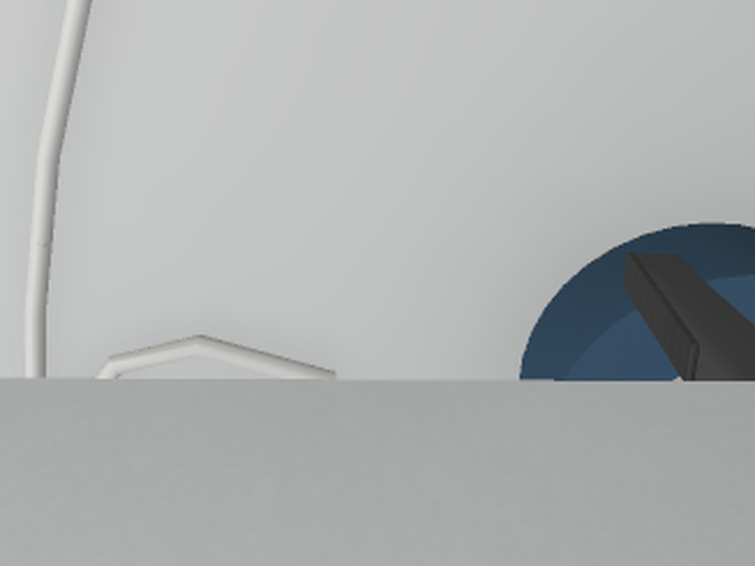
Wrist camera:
* **range to the point at (324,329):** 17 centimeters
* **L/R of the point at (324,329) w.r.t. gripper:** right
